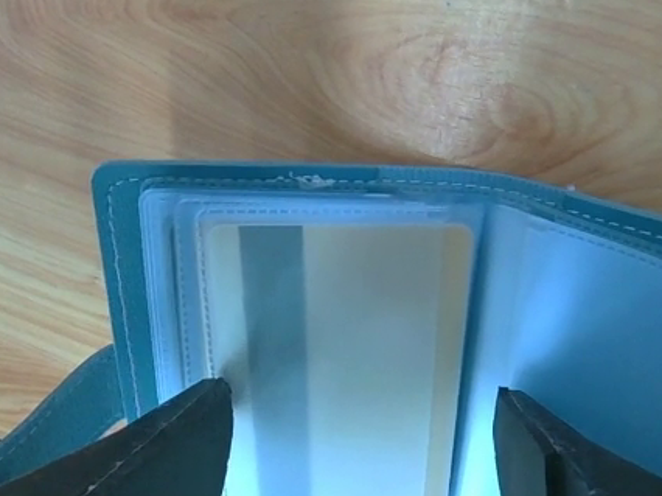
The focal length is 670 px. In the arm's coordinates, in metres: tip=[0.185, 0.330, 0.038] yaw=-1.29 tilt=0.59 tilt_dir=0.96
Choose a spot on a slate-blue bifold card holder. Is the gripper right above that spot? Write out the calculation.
Slate-blue bifold card holder: at (376, 293)
Going straight down, the gripper lands at: (360, 397)
Gap right in the image ≈ 0.007 m
Gap up in the image ≈ 0.027 m
Image right, in the arm's axes = (cos(yaw), sin(yaw)) = (cos(-1.29), sin(-1.29)) = (0.277, -0.961)
Image up, in the arm's axes = (-sin(yaw), cos(yaw)) = (0.961, 0.277)
Move = gap right · image right + gap up · image up = 0.007 · (0.277, -0.961) + 0.027 · (0.961, 0.277) = (0.028, 0.001) m
Target = tip + move = (0.185, 0.330) + (0.028, 0.001) = (0.213, 0.331) m
Length of the move = √(0.028² + 0.001²) = 0.028 m
Lined up (within 0.02 m)? 0.028 ≥ 0.02, so no
